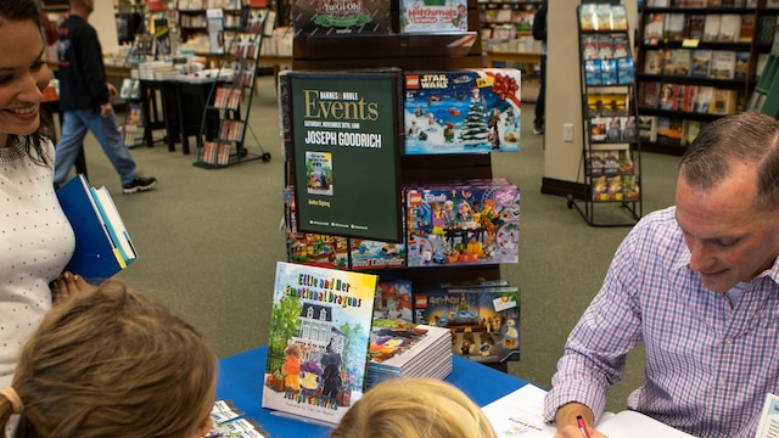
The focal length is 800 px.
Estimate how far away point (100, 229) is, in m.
1.711
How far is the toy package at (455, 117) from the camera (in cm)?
272.3
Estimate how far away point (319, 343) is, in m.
1.849
